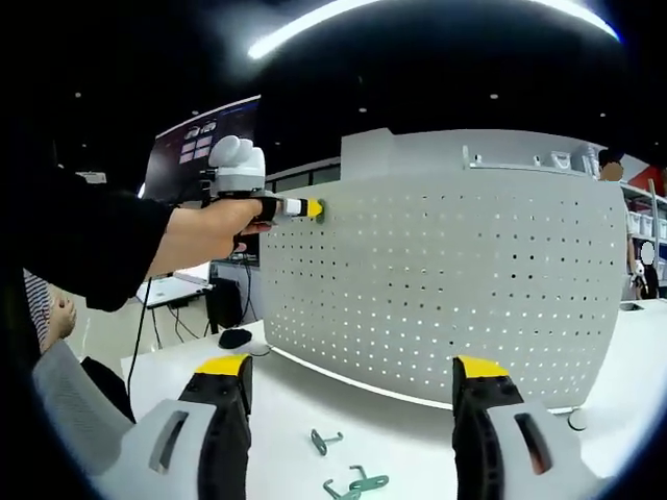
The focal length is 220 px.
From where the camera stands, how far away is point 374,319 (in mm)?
340

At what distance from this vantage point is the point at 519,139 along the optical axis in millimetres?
1898

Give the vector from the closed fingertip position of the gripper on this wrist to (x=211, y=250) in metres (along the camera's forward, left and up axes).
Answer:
(0.096, 0.170, 0.062)

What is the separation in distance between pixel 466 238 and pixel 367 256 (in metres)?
0.15

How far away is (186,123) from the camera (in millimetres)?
580

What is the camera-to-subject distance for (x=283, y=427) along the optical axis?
0.796 ft

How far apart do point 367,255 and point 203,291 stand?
0.58m

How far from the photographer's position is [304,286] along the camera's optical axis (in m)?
0.42

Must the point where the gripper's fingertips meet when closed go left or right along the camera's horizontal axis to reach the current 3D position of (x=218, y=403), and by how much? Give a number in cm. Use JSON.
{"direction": "left", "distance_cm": 5.9}

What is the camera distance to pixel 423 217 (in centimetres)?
29.1

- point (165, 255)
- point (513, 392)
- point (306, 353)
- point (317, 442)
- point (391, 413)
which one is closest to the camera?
point (513, 392)

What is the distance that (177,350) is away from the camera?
0.40 meters

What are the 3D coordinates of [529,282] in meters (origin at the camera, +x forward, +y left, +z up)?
(0.214, -0.240, -0.035)

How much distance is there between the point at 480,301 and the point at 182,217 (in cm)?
37.9

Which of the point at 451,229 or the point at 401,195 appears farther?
the point at 401,195

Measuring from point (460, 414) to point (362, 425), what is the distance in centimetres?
27.7

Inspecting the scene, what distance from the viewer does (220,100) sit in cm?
201.7

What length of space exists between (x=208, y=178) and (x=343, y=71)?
245.0cm

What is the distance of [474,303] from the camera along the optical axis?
25.8 cm

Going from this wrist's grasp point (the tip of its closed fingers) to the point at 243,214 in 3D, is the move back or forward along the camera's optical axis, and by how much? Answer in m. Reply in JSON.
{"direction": "forward", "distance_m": 0.110}

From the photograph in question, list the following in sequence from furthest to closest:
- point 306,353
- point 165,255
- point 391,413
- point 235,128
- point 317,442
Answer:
point 235,128
point 306,353
point 391,413
point 317,442
point 165,255

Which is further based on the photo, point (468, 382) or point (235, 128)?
point (235, 128)

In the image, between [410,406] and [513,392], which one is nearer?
[513,392]

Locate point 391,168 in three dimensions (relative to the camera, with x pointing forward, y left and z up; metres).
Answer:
(2.746, -0.595, 1.172)

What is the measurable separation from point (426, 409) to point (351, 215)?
34.9 centimetres

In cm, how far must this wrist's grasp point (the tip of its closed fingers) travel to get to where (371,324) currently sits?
22.5

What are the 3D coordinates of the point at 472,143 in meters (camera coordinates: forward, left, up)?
(2.268, -1.644, 1.474)
